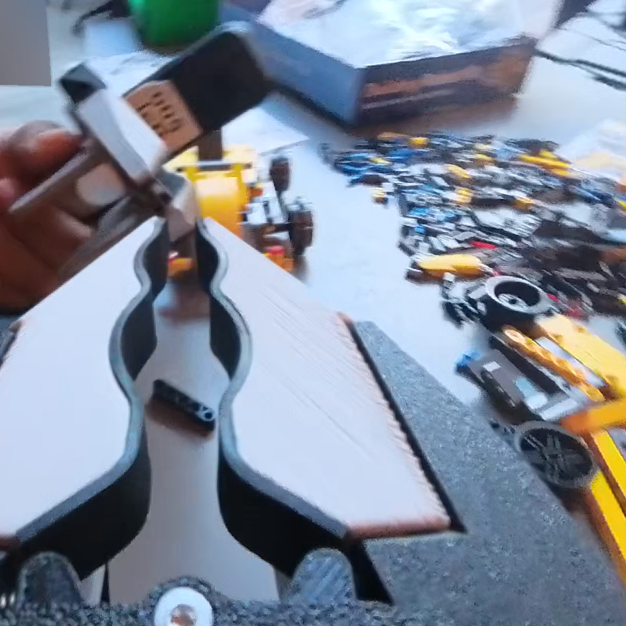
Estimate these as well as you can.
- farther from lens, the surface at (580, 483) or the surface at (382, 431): surface at (580, 483)
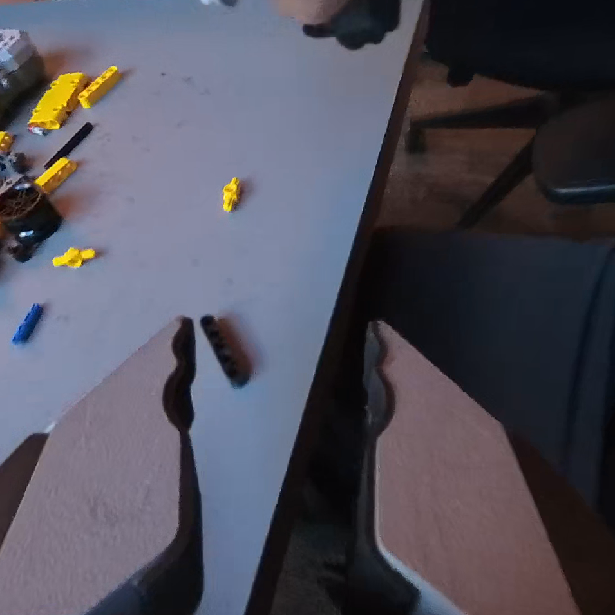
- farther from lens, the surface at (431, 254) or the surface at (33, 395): surface at (431, 254)
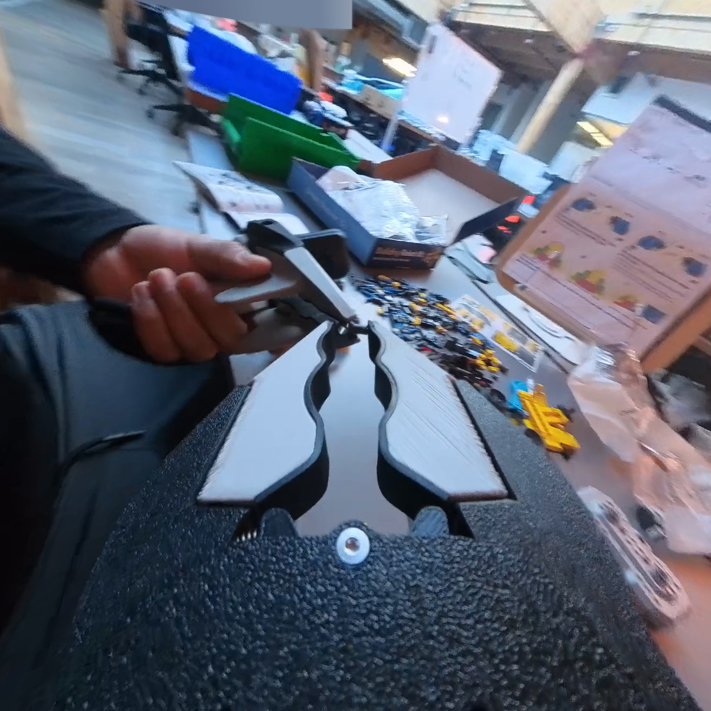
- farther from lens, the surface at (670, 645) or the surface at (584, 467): surface at (584, 467)
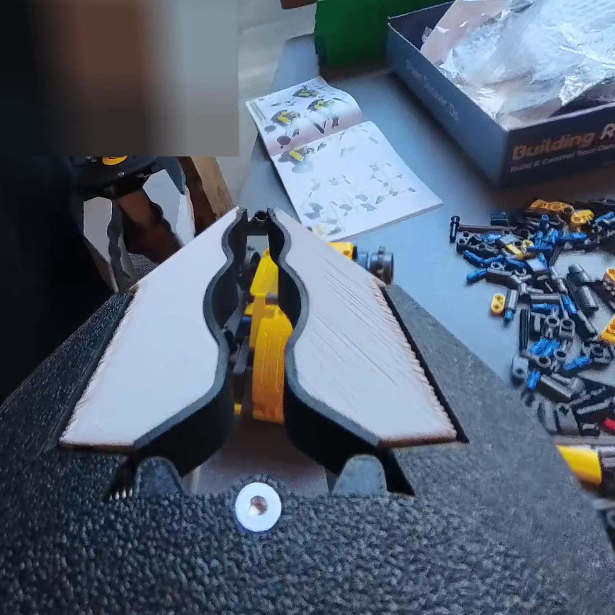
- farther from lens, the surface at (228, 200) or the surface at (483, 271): surface at (228, 200)
